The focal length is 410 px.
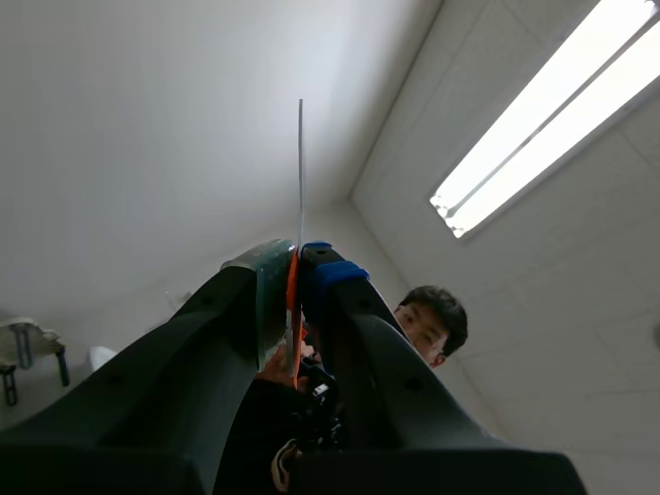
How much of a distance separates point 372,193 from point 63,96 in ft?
5.74

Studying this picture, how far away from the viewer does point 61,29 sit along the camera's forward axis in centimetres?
89.4

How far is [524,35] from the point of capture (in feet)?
4.12

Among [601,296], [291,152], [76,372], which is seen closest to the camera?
[601,296]

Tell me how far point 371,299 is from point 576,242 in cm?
159.9

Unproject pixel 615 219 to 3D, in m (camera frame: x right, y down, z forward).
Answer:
(0.895, -0.084, 1.278)

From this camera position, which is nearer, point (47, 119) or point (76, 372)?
point (47, 119)

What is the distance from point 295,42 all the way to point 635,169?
110.0cm

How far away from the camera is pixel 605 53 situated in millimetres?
1088

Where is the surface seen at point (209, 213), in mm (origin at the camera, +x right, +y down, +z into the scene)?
(-611, -151, 1948)

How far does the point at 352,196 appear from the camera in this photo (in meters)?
2.74

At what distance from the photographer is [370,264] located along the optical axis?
2.71 meters

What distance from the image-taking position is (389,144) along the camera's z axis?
83.96 inches

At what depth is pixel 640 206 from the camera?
1.19 m

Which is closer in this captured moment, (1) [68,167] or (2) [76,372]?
(1) [68,167]

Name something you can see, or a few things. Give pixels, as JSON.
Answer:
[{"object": "thin flat strip", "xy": [301, 174]}]

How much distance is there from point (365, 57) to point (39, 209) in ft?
4.16

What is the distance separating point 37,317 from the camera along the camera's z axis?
188.3 centimetres
